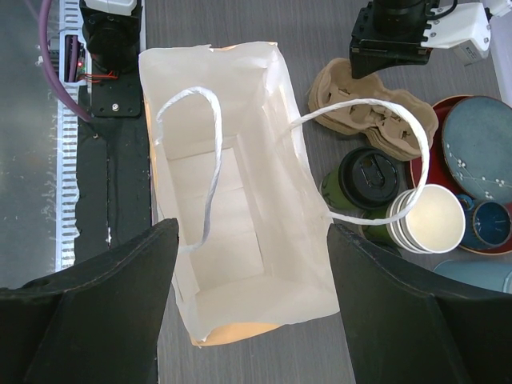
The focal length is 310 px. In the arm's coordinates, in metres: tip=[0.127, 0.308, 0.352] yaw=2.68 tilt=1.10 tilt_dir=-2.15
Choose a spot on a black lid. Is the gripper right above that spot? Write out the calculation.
Black lid: pixel (369, 175)
Going straight down, the gripper lands at: (206, 250)
Error right in the picture: about 0.205 m
Error up in the picture: about 0.096 m
Picture right, in the arm's axes = (cos(yaw), sin(yaw)) = (cos(2.68), sin(2.68)) = (-0.895, 0.445)
Picture up, in the arm's axes = (-sin(yaw), cos(yaw)) = (-0.445, -0.895)
Move = error right * picture right + error up * picture up = 0.205 * (-0.895, 0.445) + 0.096 * (-0.445, -0.895) = (-0.226, 0.005) m
New position = tip + move = (0.127, 0.308) + (-0.226, 0.005) = (-0.099, 0.313) m
Distance to move = sqrt((-0.226)^2 + 0.005^2) = 0.226 m
Lined up (within 0.02 m)? 0.226 >= 0.02, so no
